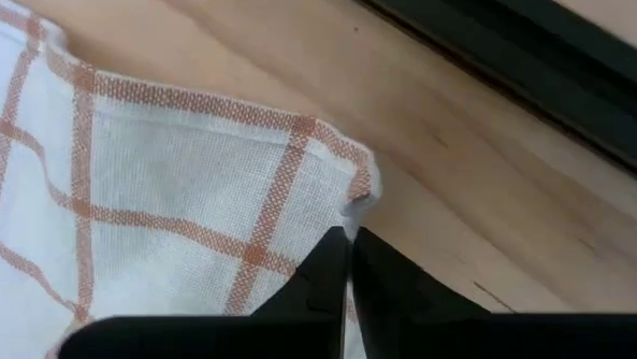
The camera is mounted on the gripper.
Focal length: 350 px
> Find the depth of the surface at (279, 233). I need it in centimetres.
Somewhere near 12.4 centimetres.
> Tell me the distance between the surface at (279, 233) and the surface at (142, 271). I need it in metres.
I'd say 0.060 metres.
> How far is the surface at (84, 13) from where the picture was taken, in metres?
Its depth is about 0.135 metres.
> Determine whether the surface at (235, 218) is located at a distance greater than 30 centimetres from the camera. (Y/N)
N.
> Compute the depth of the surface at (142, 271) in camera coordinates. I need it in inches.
Estimated at 5.4 inches.
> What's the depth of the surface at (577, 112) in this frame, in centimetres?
That's 9.1 centimetres.
